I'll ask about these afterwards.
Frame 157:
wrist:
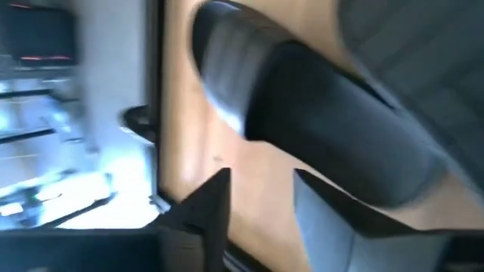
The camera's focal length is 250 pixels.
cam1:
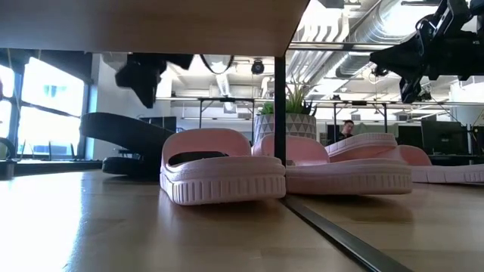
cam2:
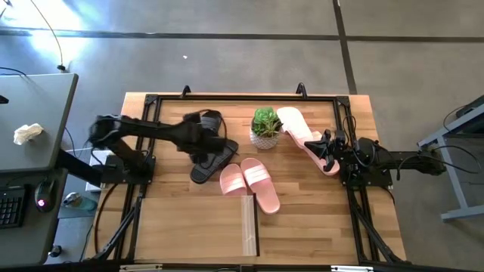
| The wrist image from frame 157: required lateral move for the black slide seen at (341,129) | right |
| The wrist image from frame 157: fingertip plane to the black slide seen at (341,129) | 11.2 centimetres |
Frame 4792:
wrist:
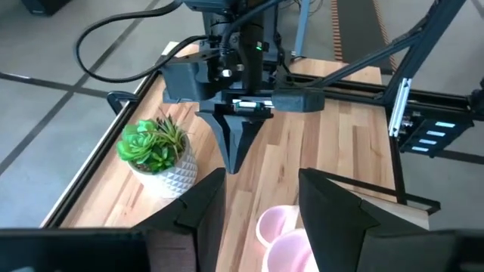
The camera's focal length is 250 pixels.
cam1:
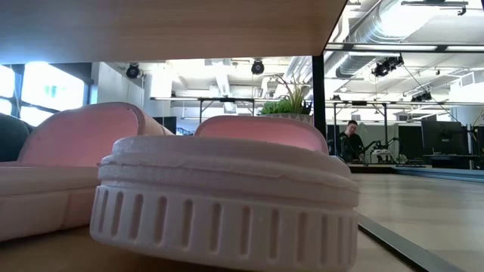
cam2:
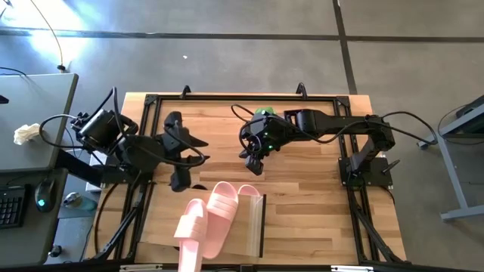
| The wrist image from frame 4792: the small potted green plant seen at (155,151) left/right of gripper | left |
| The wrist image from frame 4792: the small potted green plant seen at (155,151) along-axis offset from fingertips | 34.1 centimetres |
